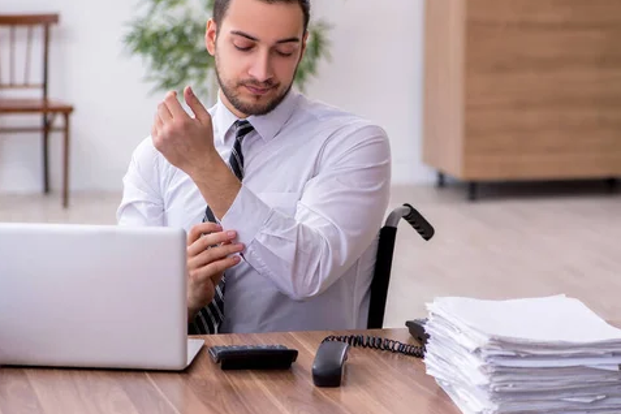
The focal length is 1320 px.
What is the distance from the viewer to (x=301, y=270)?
2.29m

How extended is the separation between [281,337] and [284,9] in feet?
2.04

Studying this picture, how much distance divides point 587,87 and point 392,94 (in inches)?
42.4

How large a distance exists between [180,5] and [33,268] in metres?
5.13

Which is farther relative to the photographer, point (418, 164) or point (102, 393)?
point (418, 164)

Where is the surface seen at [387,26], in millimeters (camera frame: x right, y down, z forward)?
(417, -980, 7185)

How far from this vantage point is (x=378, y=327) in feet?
8.23

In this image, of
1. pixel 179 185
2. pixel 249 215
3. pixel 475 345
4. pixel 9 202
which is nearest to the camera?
pixel 475 345

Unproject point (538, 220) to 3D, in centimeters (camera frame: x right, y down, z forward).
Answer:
(110, 7, 637)

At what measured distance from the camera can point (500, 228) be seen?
6.17 m

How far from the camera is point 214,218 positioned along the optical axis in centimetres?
250

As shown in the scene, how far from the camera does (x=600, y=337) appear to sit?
5.75ft

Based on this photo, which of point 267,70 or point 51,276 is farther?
point 267,70

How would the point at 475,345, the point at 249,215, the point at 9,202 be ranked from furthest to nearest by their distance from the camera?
the point at 9,202, the point at 249,215, the point at 475,345

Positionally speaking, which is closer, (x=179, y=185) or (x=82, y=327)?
(x=82, y=327)

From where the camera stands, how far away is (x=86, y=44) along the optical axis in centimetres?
686

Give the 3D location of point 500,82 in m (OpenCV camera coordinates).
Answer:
(0.97, -0.63, 6.72)

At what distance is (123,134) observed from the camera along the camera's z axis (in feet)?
23.0

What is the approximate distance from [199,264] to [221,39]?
0.44m

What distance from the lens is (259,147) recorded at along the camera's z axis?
2591 mm

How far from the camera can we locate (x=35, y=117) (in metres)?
6.92

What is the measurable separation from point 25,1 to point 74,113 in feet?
2.07

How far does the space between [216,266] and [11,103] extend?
14.5 ft
